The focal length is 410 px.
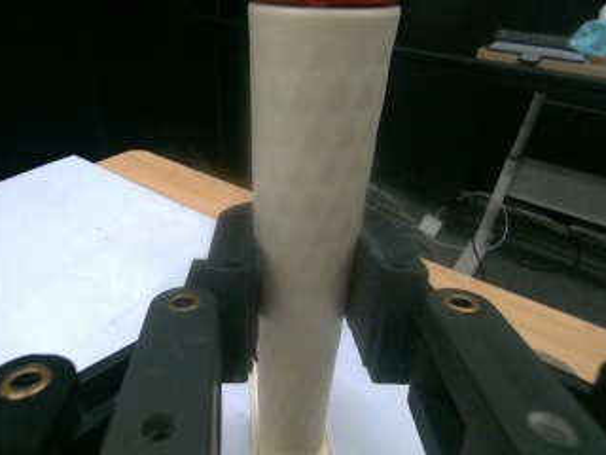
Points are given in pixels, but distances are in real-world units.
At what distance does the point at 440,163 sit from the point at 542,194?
1.235 feet

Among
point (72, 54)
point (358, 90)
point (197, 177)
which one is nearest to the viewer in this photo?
point (358, 90)

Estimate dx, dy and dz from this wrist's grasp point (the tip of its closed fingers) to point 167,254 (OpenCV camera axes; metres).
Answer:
(-0.120, 0.018, 0.246)

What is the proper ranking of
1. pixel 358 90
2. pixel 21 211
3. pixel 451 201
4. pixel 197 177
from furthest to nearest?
pixel 451 201 > pixel 197 177 > pixel 21 211 > pixel 358 90

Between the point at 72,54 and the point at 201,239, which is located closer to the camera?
the point at 201,239

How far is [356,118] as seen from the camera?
2.85 inches

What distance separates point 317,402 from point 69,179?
1.470 ft

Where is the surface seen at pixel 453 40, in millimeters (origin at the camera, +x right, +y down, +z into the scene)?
(566, -708, 1609)

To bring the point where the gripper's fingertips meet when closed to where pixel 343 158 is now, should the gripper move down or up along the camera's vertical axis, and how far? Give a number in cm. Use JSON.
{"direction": "up", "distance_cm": 1.9}

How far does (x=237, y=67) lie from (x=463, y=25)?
0.886 m

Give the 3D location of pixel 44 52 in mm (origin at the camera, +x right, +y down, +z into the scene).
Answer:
(-709, -482, 1063)

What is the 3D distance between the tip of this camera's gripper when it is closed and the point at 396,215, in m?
1.756

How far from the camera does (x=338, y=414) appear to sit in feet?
0.817

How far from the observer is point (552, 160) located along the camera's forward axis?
1411 mm

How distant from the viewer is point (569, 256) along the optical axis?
1649mm

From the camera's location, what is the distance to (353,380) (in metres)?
0.271

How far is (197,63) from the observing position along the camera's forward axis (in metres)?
1.293

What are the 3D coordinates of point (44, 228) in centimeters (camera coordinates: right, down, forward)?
(-24.8, 0.1, 37.2)

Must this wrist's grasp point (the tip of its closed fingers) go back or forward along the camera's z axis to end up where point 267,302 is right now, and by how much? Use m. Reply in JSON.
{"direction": "back", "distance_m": 0.020}

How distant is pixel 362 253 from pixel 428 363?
0.083ft

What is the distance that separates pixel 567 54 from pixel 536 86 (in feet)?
0.684

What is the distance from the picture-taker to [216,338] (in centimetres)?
6.2

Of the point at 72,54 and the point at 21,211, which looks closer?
the point at 21,211

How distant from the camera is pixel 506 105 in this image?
1.438 meters

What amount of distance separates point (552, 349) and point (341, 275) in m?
0.318

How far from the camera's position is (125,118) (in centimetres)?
140.6

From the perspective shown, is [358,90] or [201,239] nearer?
[358,90]
